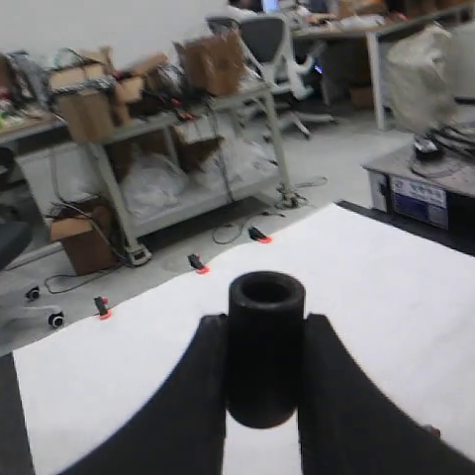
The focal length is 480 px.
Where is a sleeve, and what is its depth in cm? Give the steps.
Position in the image: (266, 372)
Edge pixels: (260, 429), (268, 270)
Size in the image = √((268 − 260)² + (429 − 270)²) = 159 px
True size ≈ 3.7 cm
Distance from the camera = focal length × true size / size in the image = 480 × 3.7 / 159 = 11.2 cm
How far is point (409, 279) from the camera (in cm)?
66.1
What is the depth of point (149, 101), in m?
2.384
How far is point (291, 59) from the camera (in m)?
3.574
